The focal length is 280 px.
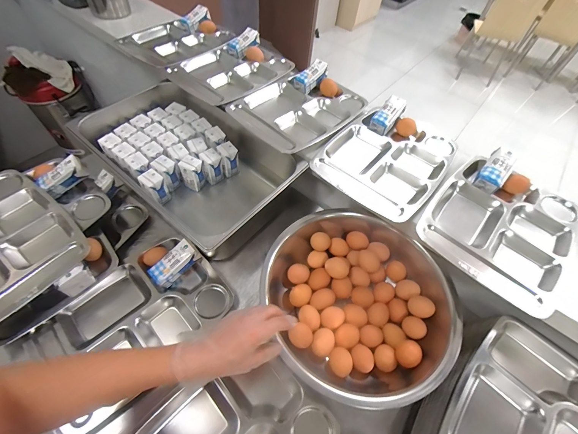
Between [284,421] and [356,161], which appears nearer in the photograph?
[284,421]

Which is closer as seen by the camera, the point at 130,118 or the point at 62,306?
the point at 62,306

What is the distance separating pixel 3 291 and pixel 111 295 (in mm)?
171

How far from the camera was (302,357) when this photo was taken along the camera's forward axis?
21.44 inches

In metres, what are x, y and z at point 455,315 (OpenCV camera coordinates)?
(0.299, 0.177, 0.499)

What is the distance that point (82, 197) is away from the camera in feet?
2.096

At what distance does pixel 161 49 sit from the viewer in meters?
0.846

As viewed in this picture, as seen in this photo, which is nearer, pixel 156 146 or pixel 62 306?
pixel 62 306

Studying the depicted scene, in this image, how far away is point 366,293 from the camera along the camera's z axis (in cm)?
60.4

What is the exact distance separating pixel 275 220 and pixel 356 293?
0.289 metres

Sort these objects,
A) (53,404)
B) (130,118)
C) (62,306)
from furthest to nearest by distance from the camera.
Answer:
1. (130,118)
2. (62,306)
3. (53,404)

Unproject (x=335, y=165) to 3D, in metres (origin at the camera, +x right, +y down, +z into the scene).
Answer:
(0.107, -0.116, 0.633)

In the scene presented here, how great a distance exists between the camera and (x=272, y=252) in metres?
0.568

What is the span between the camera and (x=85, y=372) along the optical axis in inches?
12.27

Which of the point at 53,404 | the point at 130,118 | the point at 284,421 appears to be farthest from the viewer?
the point at 130,118

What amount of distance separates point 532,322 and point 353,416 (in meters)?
0.409

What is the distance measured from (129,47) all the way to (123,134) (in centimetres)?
33.9

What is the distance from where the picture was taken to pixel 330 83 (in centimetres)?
78.0

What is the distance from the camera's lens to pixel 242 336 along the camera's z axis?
14.96 inches

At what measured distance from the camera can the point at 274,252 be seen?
1.870 ft

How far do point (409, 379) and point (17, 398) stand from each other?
533 mm

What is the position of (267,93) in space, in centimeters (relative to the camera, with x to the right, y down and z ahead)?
(-6.1, -34.4, 77.4)

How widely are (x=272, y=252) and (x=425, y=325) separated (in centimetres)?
33.1
